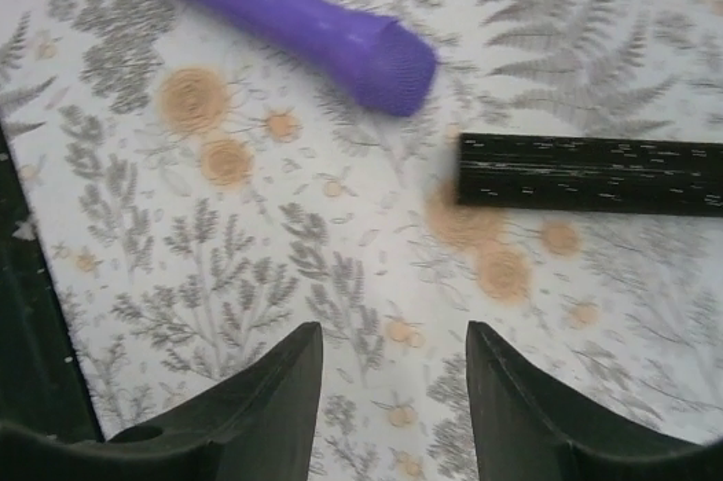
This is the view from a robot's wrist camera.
Robot, is the black glitter microphone near (687, 179) under 10 centimetres from your finger tips?
=> Nope
